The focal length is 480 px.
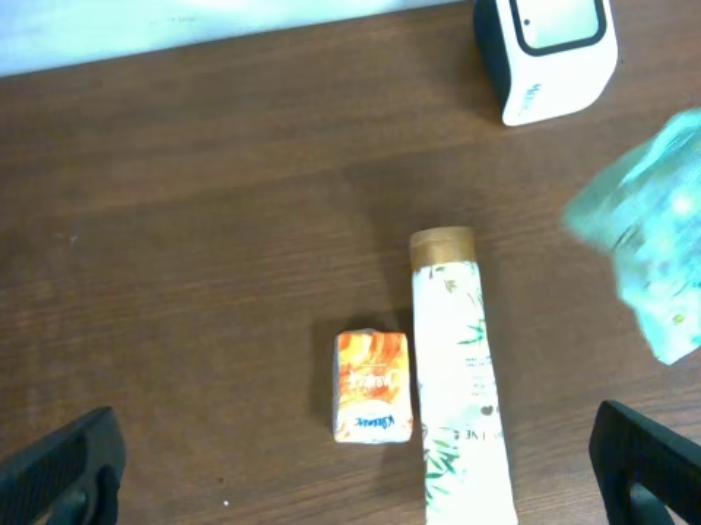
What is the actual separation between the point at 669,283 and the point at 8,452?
44.1 centimetres

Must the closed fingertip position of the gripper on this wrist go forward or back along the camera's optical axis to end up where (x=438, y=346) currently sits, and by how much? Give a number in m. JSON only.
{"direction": "forward", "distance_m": 0.236}

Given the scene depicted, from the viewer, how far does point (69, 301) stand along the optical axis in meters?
0.380

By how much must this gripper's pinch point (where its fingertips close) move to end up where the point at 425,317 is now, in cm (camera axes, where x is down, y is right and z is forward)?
(0.5, 5.3, 24.4)

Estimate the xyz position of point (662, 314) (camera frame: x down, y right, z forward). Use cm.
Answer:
(2.5, 14.9, 22.2)

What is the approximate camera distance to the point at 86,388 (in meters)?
0.363

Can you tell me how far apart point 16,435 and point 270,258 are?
22.9 centimetres

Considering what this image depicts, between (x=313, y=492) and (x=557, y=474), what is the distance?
180mm

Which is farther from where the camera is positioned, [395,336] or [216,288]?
[216,288]

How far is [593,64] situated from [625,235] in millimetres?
231

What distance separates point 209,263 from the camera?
1.273 feet

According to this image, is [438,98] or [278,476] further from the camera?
[438,98]

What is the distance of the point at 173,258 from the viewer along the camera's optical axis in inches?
15.32

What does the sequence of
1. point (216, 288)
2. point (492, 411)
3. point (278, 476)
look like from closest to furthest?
point (492, 411) < point (278, 476) < point (216, 288)

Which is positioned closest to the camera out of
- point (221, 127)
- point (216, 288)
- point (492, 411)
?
point (492, 411)

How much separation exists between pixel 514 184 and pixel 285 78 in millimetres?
226

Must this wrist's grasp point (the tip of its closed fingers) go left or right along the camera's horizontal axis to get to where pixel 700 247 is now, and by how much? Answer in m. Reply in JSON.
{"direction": "right", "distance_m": 0.149}

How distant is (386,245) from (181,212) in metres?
0.173

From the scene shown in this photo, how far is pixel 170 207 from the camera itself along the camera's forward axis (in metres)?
0.401

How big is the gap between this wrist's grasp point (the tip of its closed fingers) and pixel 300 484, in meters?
0.282

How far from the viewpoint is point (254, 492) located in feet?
1.125

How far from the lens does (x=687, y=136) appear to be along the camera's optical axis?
0.180m

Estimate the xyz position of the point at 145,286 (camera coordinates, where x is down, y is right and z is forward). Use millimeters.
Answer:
(19, -165, 383)

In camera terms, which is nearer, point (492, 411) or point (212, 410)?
point (492, 411)

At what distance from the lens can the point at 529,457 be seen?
13.68 inches

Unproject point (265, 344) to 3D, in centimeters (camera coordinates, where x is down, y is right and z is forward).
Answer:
(6.4, -6.6, 37.0)

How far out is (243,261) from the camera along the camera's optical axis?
388mm
